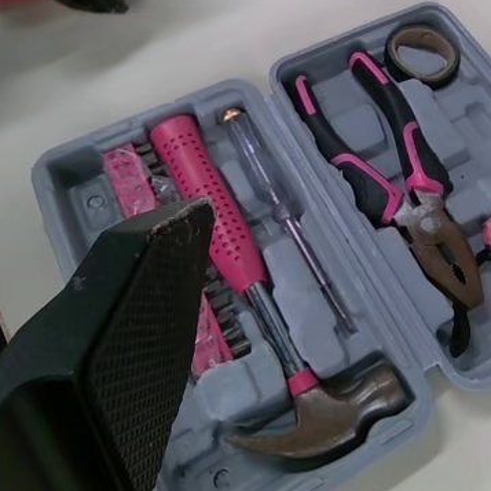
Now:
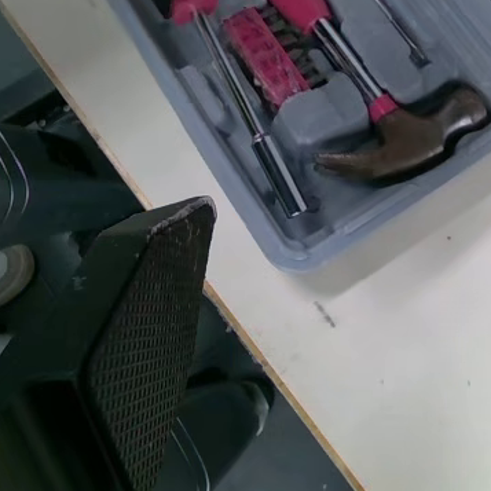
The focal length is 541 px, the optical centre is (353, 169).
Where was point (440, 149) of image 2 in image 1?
[352, 435]
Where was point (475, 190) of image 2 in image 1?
[390, 477]
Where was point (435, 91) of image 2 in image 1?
[356, 365]
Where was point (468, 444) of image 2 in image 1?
out of view
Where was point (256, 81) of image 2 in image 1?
hidden
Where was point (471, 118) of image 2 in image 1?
[386, 402]
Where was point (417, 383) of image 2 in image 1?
out of view
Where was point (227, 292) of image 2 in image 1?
out of view
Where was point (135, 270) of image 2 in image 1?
on the gripper
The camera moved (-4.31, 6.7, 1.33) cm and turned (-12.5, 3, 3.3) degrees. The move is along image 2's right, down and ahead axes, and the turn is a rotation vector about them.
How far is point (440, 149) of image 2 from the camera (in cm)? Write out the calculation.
Same point in image 1: (352, 435)
Lens distortion: small
With the camera's turn undone = (352, 435) rotated by (12.5, -3, -3.3) degrees = (336, 301)
Disparity in y = 301 − 149 = 152 px
Pixels from centre = 301 − 169 = 132 px
Depth = (focal length × move down − pixels from centre × move ahead) ÷ disparity = (541 × 6.7 − 132 × 1.33) ÷ 152 = (3624.7 − 175.56) ÷ 152 = 3449.14 ÷ 152 = 22.7 cm
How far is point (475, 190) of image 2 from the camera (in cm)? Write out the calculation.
Same point in image 1: (390, 477)
Lens distortion: small
With the camera's turn undone = (390, 477) rotated by (12.5, -3, -3.3) degrees = (372, 334)
Disparity in y = 334 − 190 = 144 px
Pixels from centre = 334 − 169 = 165 px
Depth = (focal length × move down − pixels from centre × move ahead) ÷ disparity = (541 × 6.7 − 165 × 1.33) ÷ 144 = (3624.7 − 219.45) ÷ 144 = 3405.25 ÷ 144 = 23.6 cm
